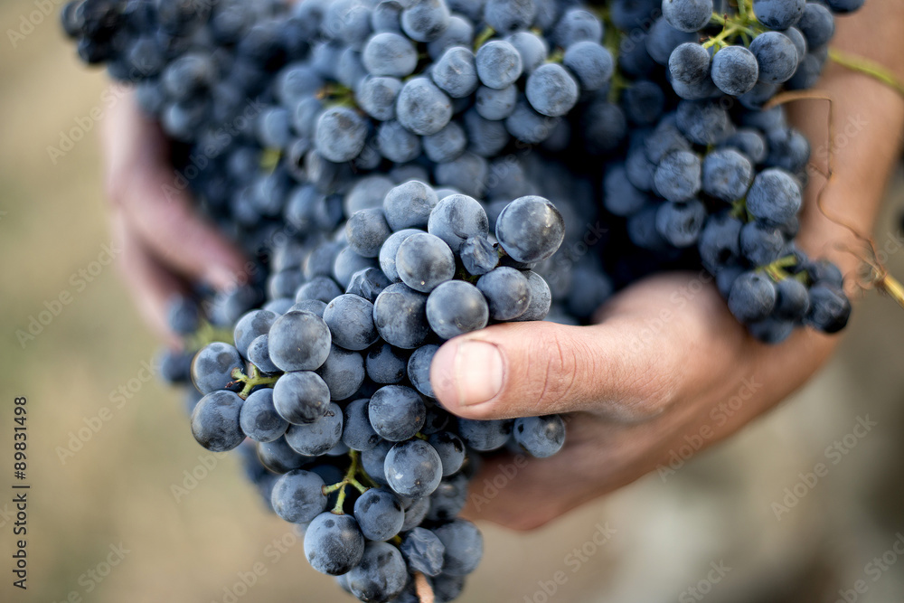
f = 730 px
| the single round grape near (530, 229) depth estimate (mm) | 152 |
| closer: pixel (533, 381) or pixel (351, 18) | pixel (533, 381) |
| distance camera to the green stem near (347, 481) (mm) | 169 |
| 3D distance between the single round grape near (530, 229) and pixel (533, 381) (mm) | 32 |
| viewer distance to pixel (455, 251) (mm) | 159 |
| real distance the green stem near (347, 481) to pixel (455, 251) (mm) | 59 |
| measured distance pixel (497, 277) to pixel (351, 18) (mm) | 89 |
